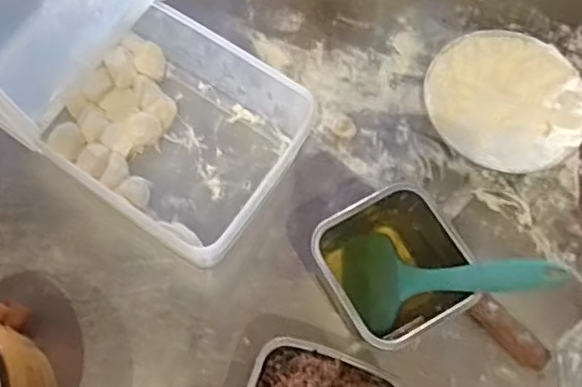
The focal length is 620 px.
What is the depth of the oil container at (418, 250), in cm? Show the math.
Edges: (356, 202), (429, 329)
Physical size ≈ 13.4 cm
Size in pixels = sqrt((429 - 356)^2 + (329 - 202)^2) = 146 px
Depth = focal length * physical size / size in pixels = 620 * 13.4 / 146 = 56.9 cm
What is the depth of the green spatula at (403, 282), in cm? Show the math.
Edges: (362, 323), (560, 265)
Physical size ≈ 17.7 cm
Size in pixels = sqrt((560 - 362)^2 + (323 - 265)^2) = 206 px
Depth = focal length * physical size / size in pixels = 620 * 17.7 / 206 = 53.3 cm
